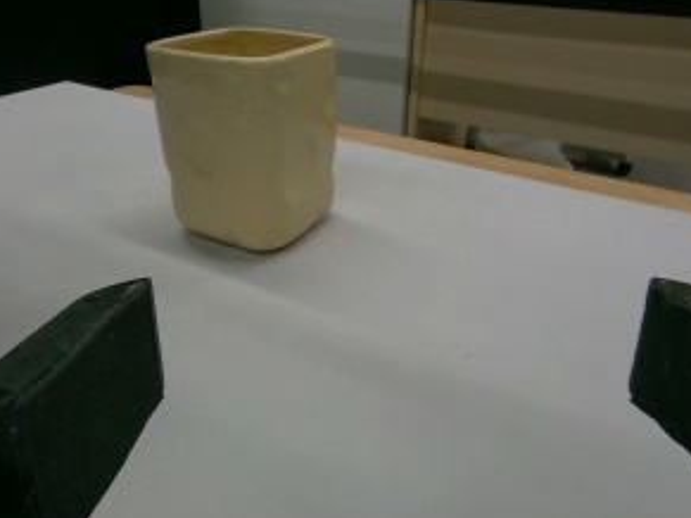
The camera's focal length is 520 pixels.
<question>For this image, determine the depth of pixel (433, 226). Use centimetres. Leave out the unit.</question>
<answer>34.1</answer>
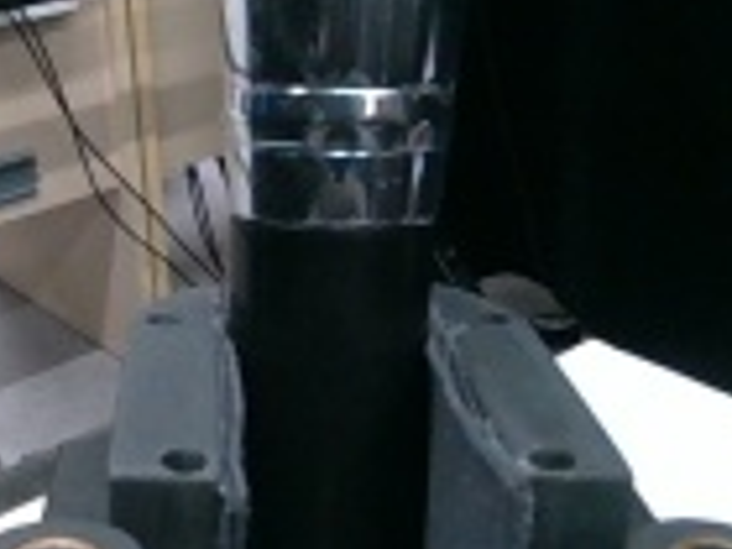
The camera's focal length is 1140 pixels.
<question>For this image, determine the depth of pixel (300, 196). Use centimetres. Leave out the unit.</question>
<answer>9.2</answer>
